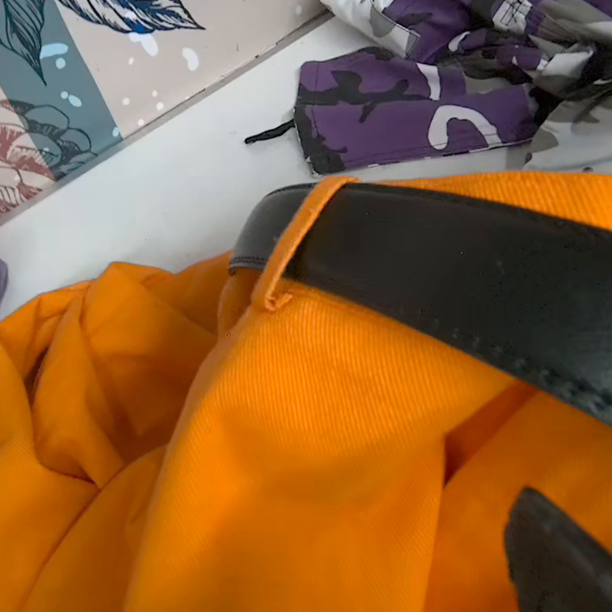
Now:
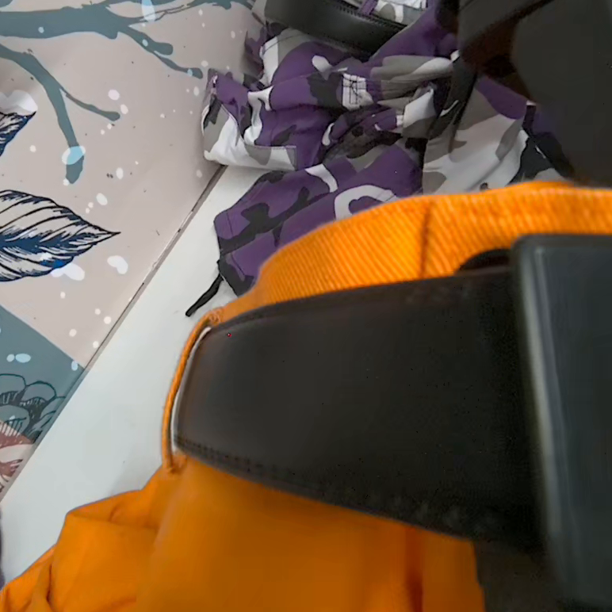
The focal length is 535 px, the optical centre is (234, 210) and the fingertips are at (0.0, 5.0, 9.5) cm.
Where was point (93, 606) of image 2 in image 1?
[116, 347]
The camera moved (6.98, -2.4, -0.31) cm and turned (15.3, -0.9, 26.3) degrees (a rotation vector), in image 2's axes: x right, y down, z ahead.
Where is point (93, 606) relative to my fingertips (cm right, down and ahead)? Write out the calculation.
Match in image 1: (116, 347)
Lens distortion: small
Without the rotation = (116, 347) rotated by (-15.3, 0.9, -26.3) degrees = (227, 552)
Disparity in x = 227 - 93 = 134 px
Pixels from centre = 227 - 234 = -7 px
Depth = (focal length * move right - pixels from centre * move ahead) / disparity = (535 * 6.98 - (-7) * (-0.31)) / 134 = (3734.3 - 2.17) / 134 = 3732.13 / 134 = 27.9 cm
Right of the camera: about -7.3 cm
Down from the camera: about 19.4 cm
Offset = (right, down, depth) - fingertips = (-7.3, 19.4, 27.9) - (0.0, 5.0, 9.5) = (-7.3, 14.4, 18.4) cm
Between the fingers? no
